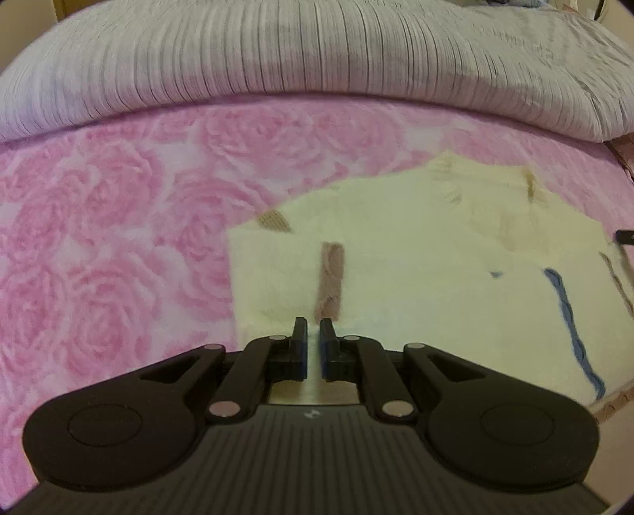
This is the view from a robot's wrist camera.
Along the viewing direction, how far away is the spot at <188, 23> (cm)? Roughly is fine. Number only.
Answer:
26
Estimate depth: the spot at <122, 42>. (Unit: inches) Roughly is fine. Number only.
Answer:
10
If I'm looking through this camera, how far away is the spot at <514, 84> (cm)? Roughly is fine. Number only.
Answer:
29
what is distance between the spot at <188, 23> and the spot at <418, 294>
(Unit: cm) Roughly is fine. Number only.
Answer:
39
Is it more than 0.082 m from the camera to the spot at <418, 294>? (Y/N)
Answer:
Y
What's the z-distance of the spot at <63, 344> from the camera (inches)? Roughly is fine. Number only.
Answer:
6
